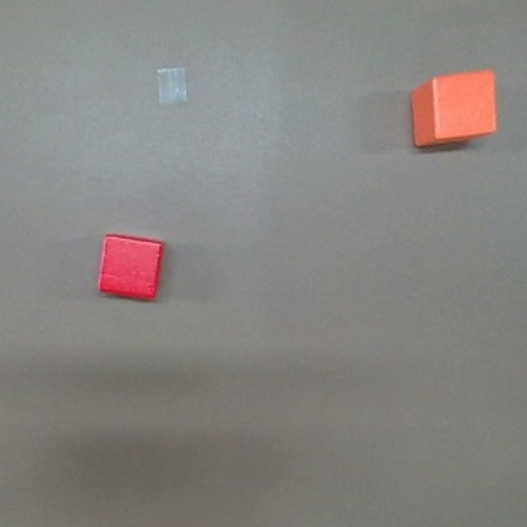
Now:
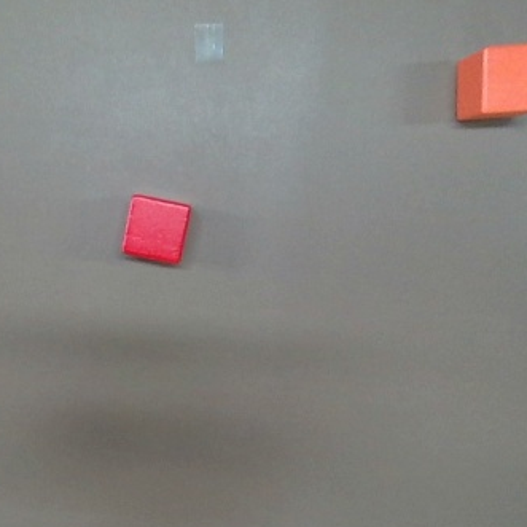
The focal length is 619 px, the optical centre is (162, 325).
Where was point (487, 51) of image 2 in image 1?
[437, 80]
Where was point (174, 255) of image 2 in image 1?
[149, 290]
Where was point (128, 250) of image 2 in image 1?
[103, 288]
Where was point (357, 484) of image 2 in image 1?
[345, 505]
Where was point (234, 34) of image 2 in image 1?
[196, 76]
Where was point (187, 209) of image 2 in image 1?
[158, 245]
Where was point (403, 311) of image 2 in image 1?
[377, 332]
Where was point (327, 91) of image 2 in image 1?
[288, 125]
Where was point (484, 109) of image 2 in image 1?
[439, 134]
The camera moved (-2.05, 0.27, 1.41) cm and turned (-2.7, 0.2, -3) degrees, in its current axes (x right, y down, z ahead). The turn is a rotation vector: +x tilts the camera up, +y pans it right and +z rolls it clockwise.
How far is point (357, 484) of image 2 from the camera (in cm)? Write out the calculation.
Same point in image 1: (345, 505)
Lens distortion: small
Corrected for the turn = (345, 505) rotated by (2.7, -0.2, 3) degrees = (332, 483)
Parallax in x = 332 − 357 = -25 px
Pixels from centre = 332 − 162 = 170 px
Depth = (focal length × move right − pixels from centre × move ahead) ÷ parallax = (619 × (-2.05) − 170 × 1.41) ÷ (-25) = (-1268.95 − 239.7) ÷ (-25) = -1508.65 ÷ (-25) = 60.3 cm
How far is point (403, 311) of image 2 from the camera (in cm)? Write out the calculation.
Same point in image 1: (377, 332)
Lens distortion: small
Corrected for the turn = (377, 332) rotated by (2.7, -0.2, 3) degrees = (375, 314)
Parallax in x = 375 − 403 = -28 px
Pixels from centre = 375 − 162 = 213 px
Depth = (focal length × move right − pixels from centre × move ahead) ÷ parallax = (619 × (-2.05) − 213 × 1.41) ÷ (-28) = (-1268.95 − 300.33) ÷ (-28) = -1569.28 ÷ (-28) = 56.0 cm
